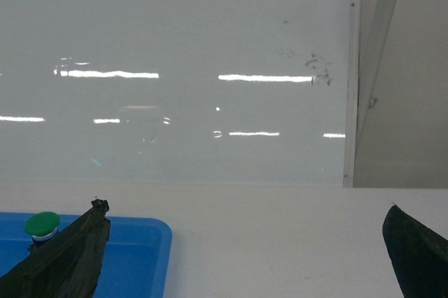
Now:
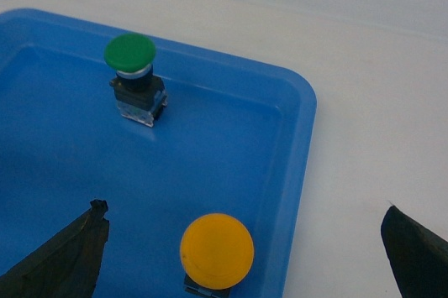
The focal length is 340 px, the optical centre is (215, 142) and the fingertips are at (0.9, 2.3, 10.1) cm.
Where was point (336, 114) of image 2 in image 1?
[191, 242]
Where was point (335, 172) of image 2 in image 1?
[193, 279]
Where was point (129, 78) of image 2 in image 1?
[42, 240]
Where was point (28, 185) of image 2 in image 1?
out of view
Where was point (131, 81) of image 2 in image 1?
[43, 242]
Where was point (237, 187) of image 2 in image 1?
out of view
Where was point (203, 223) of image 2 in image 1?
out of view
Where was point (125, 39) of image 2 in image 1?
[39, 215]
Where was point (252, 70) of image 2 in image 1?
[129, 223]
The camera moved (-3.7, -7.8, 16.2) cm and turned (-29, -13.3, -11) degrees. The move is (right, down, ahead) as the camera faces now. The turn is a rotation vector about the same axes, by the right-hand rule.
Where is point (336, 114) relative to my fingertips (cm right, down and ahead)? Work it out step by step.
In image 1: (191, 242)
Lens distortion: small
Without the rotation = (191, 242) rotated by (29, 13.3, 11) degrees = (270, 68)
Parallax in x = 270 - 336 = -66 px
Pixels from centre = 270 - 215 = 55 px
Depth = (focal length * move right - pixels from centre * move ahead) / parallax = (340 * (-3.7) - 55 * 16.2) / (-66) = (-1258 - 891) / (-66) = -2149 / (-66) = 32.6 cm
Right of the camera = (x - centre x) * depth / focal length = (336 - 215) * 32.6 / 340 = 11.6 cm
Down from the camera = (y - centre y) * depth / focal length = (114 - 142) * 32.6 / 340 = -2.7 cm
From the fingertips = (right, down, depth) - fingertips = (11.6, -2.7, 32.6) - (0.9, 2.3, 10.1) = (10.7, -5.0, 22.5) cm
Is that point where the fingertips would close? no
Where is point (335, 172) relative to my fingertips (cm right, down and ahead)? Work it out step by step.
In image 1: (193, 279)
Lens distortion: small
Without the rotation = (193, 279) rotated by (29, 13.3, 11) degrees = (264, 102)
Parallax in x = 264 - 335 = -71 px
Pixels from centre = 264 - 215 = 49 px
Depth = (focal length * move right - pixels from centre * move ahead) / parallax = (340 * (-3.7) - 49 * 16.2) / (-71) = (-1258 - 793.8) / (-71) = -2051.8 / (-71) = 28.9 cm
Right of the camera = (x - centre x) * depth / focal length = (335 - 215) * 28.9 / 340 = 10.2 cm
Down from the camera = (y - centre y) * depth / focal length = (172 - 142) * 28.9 / 340 = 2.5 cm
From the fingertips = (right, down, depth) - fingertips = (10.2, 2.5, 28.9) - (0.9, 2.3, 10.1) = (9.3, 0.2, 18.8) cm
Is that point where the fingertips would close? no
